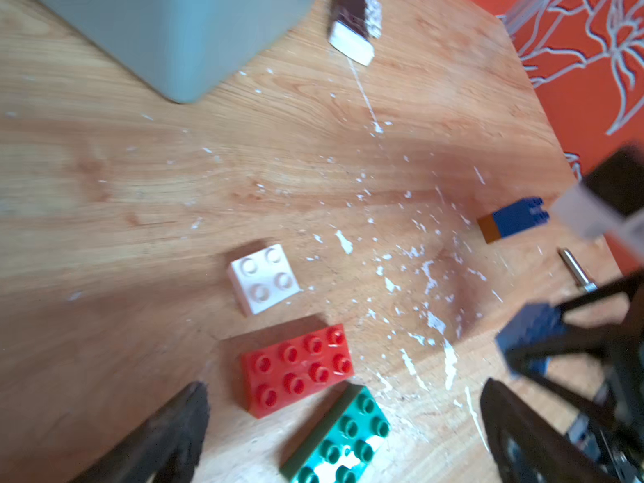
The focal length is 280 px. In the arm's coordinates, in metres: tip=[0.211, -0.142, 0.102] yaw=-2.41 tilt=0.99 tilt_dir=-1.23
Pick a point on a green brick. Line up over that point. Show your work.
Green brick: pixel (327, 463)
Where the gripper would land: (274, 384)
Gap right in the image ~ 0.034 m
Gap up in the image ~ -0.039 m
Image right, in the arm's axes = (cos(yaw), sin(yaw)) = (cos(-2.41), sin(-2.41)) = (-0.744, -0.668)
Image up, in the arm's axes = (-sin(yaw), cos(yaw)) = (0.668, -0.744)
Move = gap right * image right + gap up * image up = 0.034 * (-0.744, -0.668) + (-0.039) * (0.668, -0.744) = (-0.051, 0.006) m
New position = tip + move = (0.211, -0.142) + (-0.051, 0.006) = (0.160, -0.136) m
Distance to move = sqrt((-0.051)**2 + 0.006**2) = 0.051 m
Already lined up (within 0.02 m)? 0.051 >= 0.02, so no
